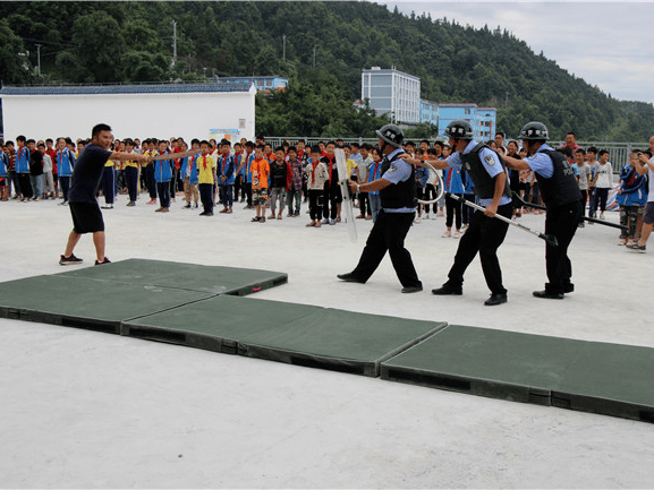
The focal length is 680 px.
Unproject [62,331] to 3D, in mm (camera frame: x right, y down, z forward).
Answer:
(-2251, 734, 5837)

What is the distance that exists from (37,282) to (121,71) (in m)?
59.6

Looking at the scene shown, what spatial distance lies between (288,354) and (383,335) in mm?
875

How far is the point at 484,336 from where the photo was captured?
5.46 metres

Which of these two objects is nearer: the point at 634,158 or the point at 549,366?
the point at 549,366

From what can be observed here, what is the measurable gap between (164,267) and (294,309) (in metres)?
2.64

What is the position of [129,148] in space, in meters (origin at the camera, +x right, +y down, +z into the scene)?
(-5.97, -2.92, 20.70)

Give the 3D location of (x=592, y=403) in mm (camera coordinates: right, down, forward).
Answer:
(1619, 969, 4134)

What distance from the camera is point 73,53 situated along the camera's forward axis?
6388 centimetres

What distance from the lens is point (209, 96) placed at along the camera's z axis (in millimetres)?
30014

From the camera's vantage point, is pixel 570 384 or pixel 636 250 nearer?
pixel 570 384

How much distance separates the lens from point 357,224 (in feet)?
49.4

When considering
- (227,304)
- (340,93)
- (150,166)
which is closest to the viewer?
(227,304)

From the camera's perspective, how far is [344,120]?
177 feet

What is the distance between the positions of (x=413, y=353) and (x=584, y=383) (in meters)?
1.19

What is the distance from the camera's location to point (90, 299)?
6615 millimetres

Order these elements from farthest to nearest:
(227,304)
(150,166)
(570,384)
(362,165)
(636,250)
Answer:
(150,166), (362,165), (636,250), (227,304), (570,384)

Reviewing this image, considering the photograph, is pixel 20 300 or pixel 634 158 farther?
pixel 634 158

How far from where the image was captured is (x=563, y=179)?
7401 mm

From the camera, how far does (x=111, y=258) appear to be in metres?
9.81

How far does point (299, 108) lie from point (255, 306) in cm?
4675

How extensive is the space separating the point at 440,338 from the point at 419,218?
1096 cm

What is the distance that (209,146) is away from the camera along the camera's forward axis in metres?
16.5
